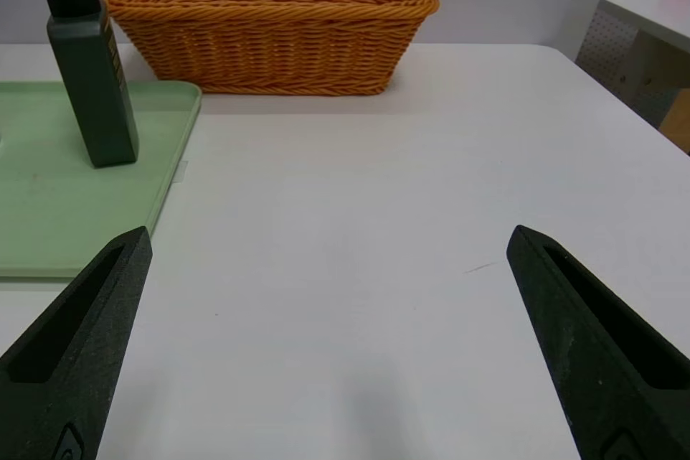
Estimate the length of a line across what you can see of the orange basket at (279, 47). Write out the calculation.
Actual size ~ 24.0 cm
Opposite edges: (136, 47), (406, 47)
Apparent size = 406 - 136 = 270 px
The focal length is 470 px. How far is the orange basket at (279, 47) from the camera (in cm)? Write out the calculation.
Depth = focal length * actual size / apparent size = 470 * 24.0 / 270 = 41.8 cm
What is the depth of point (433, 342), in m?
0.23
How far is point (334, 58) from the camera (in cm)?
41.6
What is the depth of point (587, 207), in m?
0.31
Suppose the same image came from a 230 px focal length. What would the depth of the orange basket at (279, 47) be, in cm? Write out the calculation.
Depth = focal length * actual size / apparent size = 230 * 24.0 / 270 = 20.4 cm
